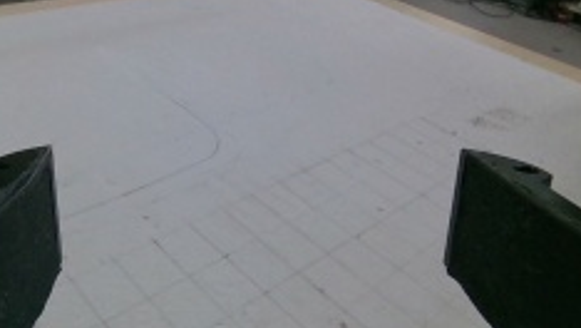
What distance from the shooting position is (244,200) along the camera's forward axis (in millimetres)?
260

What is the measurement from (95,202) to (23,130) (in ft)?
0.233

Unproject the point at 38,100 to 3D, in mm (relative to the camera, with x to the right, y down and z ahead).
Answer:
(-146, -37, 294)

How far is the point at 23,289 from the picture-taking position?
7.8 cm

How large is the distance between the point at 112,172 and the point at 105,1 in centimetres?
25.5

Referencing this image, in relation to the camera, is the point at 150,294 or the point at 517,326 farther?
the point at 150,294

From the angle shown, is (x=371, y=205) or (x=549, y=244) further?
(x=371, y=205)

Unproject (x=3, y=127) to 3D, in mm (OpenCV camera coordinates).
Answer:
(-151, -19, 264)

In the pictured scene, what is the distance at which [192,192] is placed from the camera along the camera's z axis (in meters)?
0.256

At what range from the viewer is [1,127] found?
0.264 meters

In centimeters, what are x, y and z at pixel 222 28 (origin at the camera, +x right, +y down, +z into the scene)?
(-5.7, -11.3, 44.4)

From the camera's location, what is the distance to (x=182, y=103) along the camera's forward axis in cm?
32.7

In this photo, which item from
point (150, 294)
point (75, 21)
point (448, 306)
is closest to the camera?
point (150, 294)

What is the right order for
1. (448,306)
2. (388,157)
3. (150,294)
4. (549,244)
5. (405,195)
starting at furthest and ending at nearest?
(388,157)
(405,195)
(448,306)
(150,294)
(549,244)

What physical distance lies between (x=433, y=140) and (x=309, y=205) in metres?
0.120

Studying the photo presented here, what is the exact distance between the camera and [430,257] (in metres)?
0.257

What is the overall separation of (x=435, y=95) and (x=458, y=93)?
0.022 metres

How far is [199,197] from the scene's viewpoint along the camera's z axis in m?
0.255

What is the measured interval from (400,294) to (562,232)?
0.160 meters

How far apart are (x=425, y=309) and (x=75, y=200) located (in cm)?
15.6

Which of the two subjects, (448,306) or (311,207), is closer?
(448,306)

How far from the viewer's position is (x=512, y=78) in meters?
0.475

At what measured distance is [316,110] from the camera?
1.167ft
